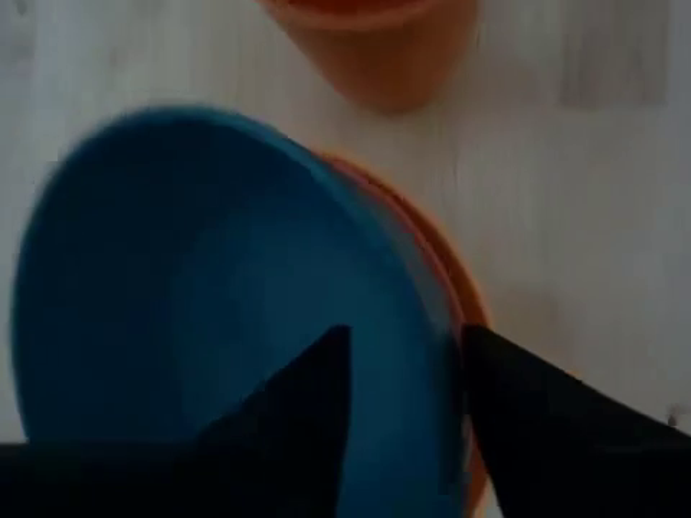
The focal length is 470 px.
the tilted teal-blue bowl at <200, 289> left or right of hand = left
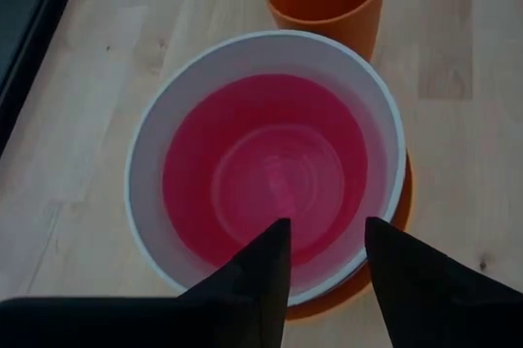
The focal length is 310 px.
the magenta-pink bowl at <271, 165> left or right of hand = left
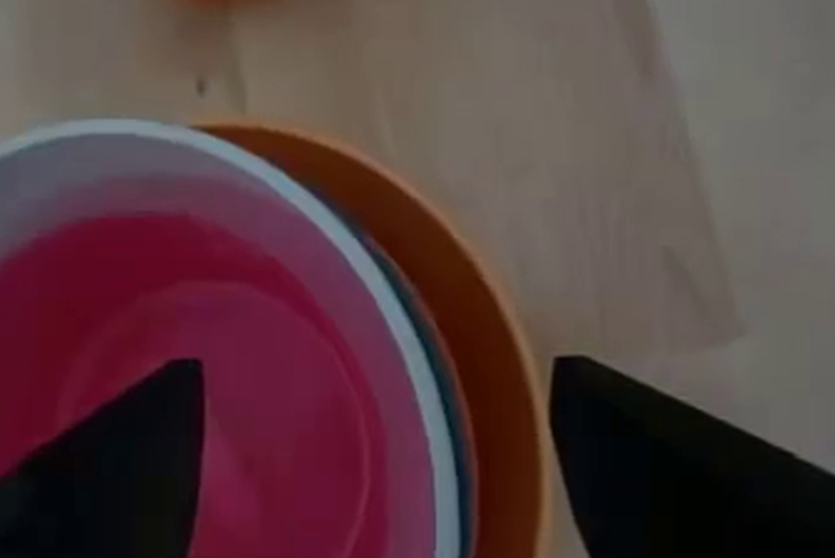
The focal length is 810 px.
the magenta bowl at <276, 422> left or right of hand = left
